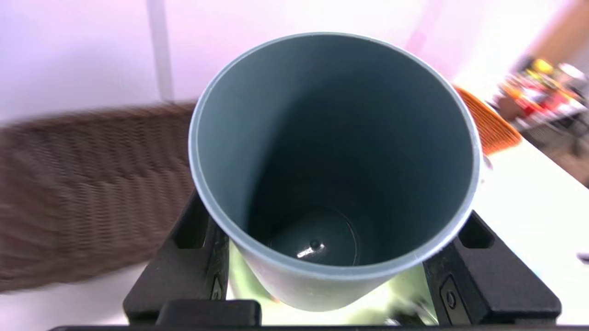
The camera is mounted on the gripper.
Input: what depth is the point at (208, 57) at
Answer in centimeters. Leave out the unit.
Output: 37.2
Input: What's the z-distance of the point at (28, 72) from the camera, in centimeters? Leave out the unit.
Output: 30.0
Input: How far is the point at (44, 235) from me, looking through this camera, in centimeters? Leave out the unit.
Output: 31.9
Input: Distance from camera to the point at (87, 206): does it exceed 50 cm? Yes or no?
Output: no
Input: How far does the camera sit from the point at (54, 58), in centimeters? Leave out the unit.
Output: 30.1
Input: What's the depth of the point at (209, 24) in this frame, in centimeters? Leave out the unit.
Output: 34.4
